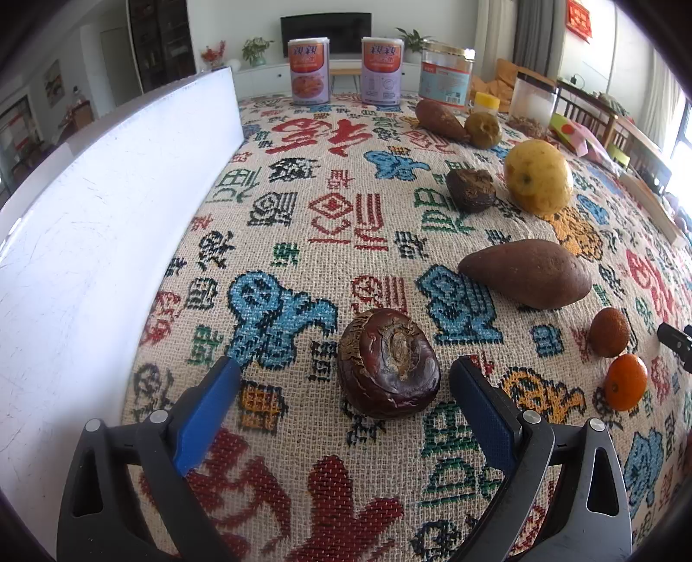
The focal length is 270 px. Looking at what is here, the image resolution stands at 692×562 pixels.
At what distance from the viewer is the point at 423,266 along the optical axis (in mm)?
151

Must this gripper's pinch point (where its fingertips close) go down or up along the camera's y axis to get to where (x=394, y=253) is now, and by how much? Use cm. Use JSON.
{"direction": "up", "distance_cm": 5.4}

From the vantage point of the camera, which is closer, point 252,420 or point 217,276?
point 252,420

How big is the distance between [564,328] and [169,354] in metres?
0.228

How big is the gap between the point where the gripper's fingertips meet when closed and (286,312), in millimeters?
36

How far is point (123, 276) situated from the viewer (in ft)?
0.356

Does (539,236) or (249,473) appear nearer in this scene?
(249,473)

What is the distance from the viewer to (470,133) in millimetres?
252

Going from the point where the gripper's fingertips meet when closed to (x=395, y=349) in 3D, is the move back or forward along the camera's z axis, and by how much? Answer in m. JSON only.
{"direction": "back", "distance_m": 0.034}

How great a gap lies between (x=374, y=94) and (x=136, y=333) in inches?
16.92

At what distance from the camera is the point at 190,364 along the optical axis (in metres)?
0.115

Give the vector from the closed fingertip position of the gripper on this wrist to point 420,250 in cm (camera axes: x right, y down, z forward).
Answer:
(4.8, -5.6, 2.9)

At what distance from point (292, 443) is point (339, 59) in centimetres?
292.9

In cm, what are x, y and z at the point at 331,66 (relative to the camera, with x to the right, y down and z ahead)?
(-11.1, -211.2, 192.2)

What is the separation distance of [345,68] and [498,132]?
2.531 meters

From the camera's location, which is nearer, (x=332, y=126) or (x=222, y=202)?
(x=222, y=202)

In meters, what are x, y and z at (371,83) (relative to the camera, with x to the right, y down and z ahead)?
(0.045, -0.315, 0.326)

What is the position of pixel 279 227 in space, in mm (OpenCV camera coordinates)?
(-42, -39, 173)

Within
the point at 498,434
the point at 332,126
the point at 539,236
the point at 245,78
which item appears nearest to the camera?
the point at 498,434

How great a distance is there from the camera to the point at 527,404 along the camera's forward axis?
3.89 inches

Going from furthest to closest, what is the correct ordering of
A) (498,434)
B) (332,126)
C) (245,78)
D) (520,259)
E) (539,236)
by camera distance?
1. (245,78)
2. (332,126)
3. (539,236)
4. (520,259)
5. (498,434)

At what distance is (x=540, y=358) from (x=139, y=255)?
23.5 cm

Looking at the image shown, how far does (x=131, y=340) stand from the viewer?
0.372ft

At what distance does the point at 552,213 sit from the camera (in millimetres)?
170

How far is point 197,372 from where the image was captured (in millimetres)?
113

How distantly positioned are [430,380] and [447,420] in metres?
0.026

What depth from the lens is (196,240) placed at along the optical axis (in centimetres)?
16.9
